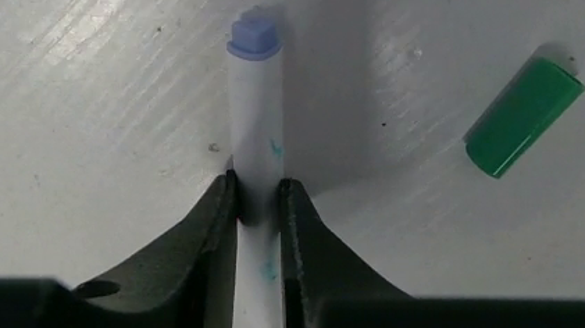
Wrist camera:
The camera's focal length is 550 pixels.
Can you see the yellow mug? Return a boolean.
false
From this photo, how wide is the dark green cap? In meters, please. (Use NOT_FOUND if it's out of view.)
about 0.013 m
